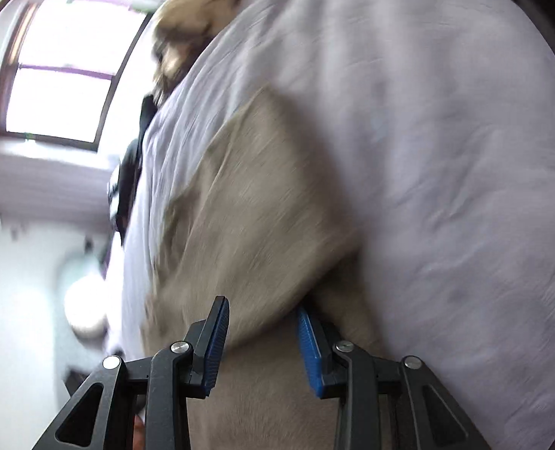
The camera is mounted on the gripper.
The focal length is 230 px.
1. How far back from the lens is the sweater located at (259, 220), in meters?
Approximately 0.130 meters.
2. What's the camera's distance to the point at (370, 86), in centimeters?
10.1 centimeters.
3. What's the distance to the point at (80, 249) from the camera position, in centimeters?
Looks like 161.4 centimeters.
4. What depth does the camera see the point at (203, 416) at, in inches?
6.2 inches or so.
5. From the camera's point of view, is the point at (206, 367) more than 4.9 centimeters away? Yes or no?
Yes
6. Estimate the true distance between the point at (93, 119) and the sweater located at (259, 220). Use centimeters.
Around 209.1 centimeters.
